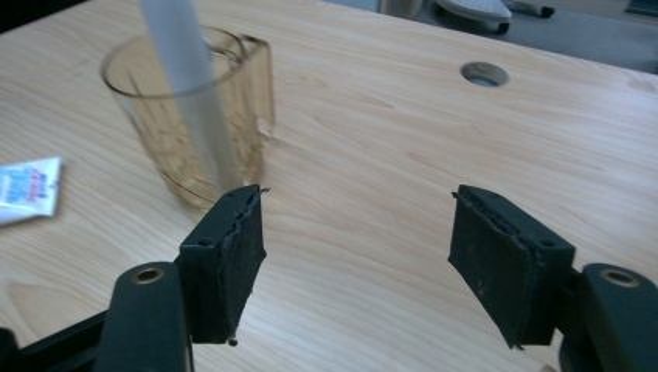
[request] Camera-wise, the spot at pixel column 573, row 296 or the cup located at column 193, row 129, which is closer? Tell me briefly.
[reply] the spot at pixel column 573, row 296
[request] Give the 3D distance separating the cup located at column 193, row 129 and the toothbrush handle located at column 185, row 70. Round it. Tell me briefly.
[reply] Roughly 3 centimeters in a straight line.
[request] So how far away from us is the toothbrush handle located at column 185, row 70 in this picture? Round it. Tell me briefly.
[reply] About 16 centimeters.
